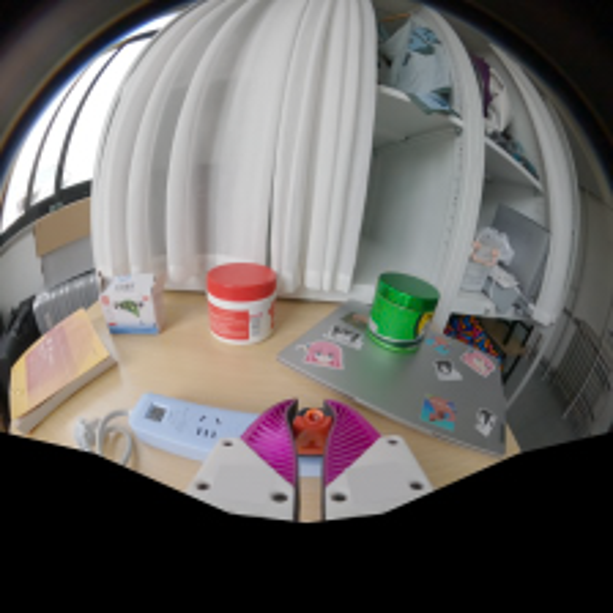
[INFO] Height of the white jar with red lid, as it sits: 3.4 in
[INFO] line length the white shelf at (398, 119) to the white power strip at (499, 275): 18.9 in
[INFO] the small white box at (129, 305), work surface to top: 3.2 in
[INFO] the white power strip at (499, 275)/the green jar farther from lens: The white power strip
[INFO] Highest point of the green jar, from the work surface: 4.0 in
